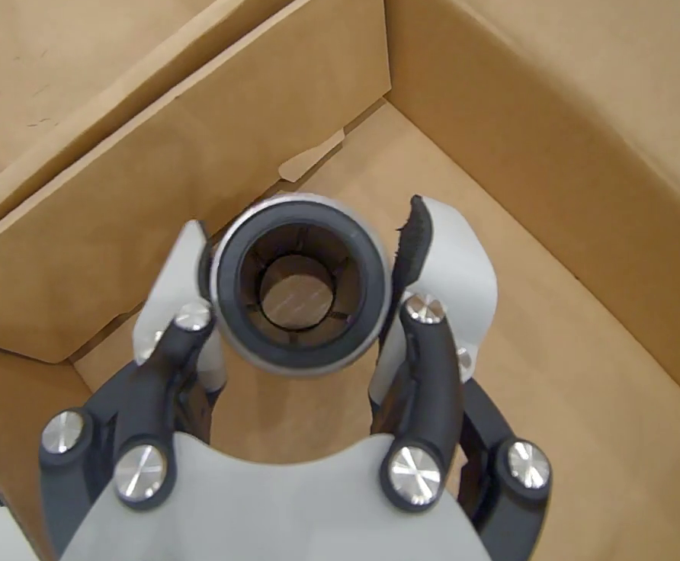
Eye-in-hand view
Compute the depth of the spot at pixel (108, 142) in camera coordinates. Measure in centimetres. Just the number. 10.0
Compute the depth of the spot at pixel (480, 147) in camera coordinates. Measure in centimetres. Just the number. 15.1
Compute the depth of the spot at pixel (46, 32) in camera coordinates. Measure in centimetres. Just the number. 16.5
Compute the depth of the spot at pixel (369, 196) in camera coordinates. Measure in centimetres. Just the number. 17.0
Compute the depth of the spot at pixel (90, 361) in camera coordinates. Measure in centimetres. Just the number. 16.0
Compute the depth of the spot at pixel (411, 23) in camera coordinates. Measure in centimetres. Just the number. 12.5
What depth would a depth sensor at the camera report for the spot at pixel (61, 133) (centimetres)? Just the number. 10.0
